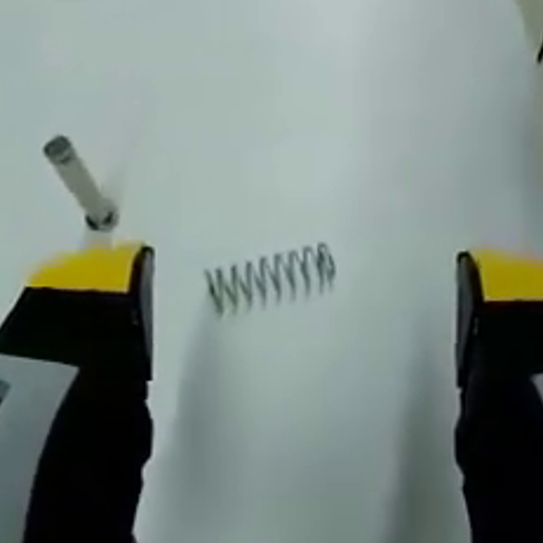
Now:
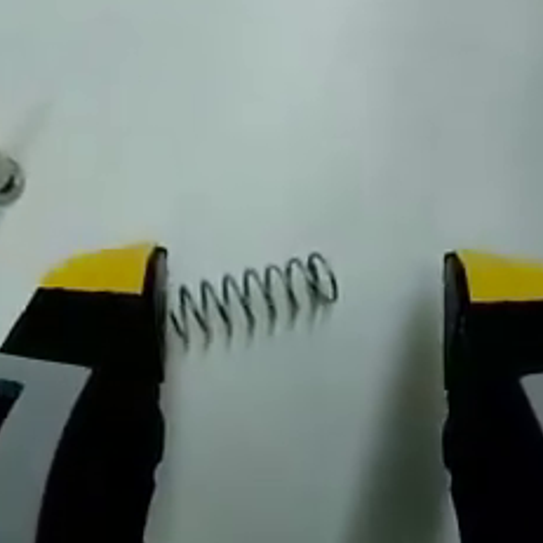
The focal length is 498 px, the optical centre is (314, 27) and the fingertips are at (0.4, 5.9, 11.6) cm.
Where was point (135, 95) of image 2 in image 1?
[192, 143]
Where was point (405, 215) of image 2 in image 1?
[409, 215]
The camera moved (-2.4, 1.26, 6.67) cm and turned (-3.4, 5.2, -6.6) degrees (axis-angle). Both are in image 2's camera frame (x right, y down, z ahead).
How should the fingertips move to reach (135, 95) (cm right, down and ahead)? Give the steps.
Match in image 1: (192, 143)
Lens distortion: small
Without the rotation = (192, 143) rotated by (3.4, -5.2, 6.6) degrees = (133, 97)
Shift in x = 133 - 135 = -2 px, too small to triangulate
Depth ≈ 16.6 cm
Right of the camera ≈ -6.3 cm
Down from the camera ≈ 2.4 cm
From the fingertips = (right, down, depth) - fingertips = (-6.3, 2.4, 16.6) - (0.4, 5.9, 11.6) = (-6.7, -3.5, 5.0) cm
If I closed now, would that point be between the fingertips? no
